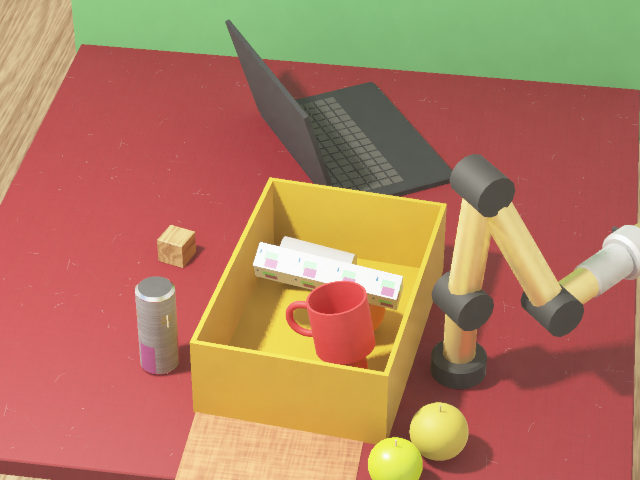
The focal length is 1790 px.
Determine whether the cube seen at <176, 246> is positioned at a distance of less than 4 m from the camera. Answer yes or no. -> yes
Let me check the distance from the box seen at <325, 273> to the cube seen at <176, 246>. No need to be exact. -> 0.3 m
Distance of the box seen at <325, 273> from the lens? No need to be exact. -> 2.4 m
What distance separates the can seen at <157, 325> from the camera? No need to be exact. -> 2.4 m
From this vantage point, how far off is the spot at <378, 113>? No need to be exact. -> 2.9 m
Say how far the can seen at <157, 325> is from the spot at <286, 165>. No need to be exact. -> 0.5 m
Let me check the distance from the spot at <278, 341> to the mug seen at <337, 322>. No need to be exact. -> 0.2 m
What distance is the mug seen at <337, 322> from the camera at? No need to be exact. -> 2.3 m
